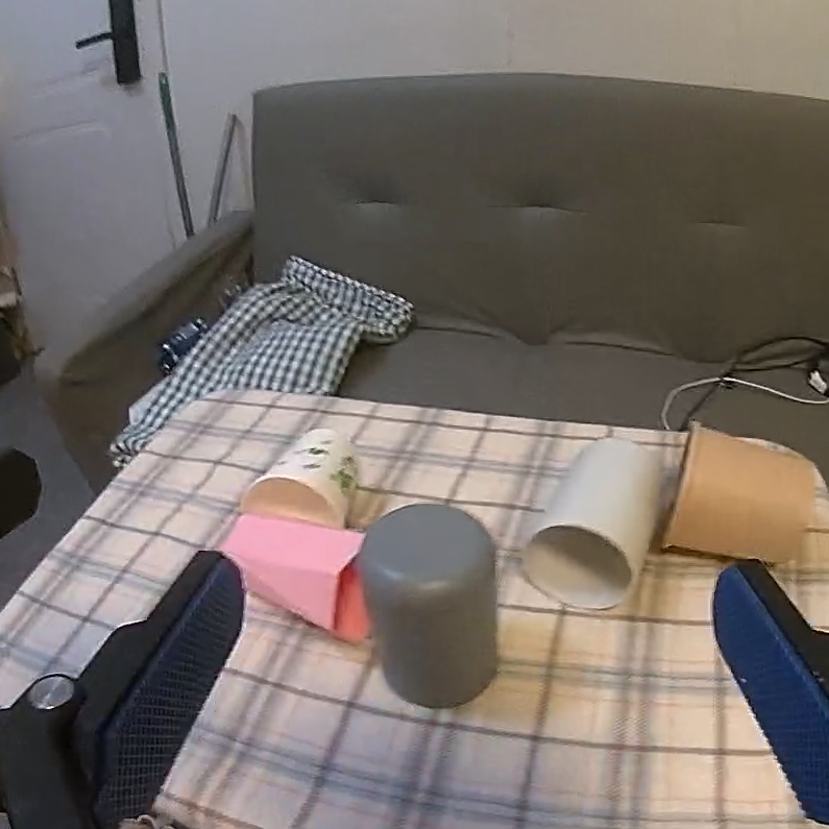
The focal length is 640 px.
An arrow in the image starts at the grey cup located at (430, 602) and ends at the white cup located at (593, 522). Ignoring vertical movement, which way does it point, right or left?
right
After spinning the image half a turn, is the white cup located at (593, 522) on the left-hand side?
yes
If you cut the photo in half but wanted to keep the tan cup located at (737, 506), which half would you keep, left or right?
right
If the tan cup located at (737, 506) and the grey cup located at (430, 602) swapped places, would the tan cup located at (737, 506) end up farther right in the picture?
no
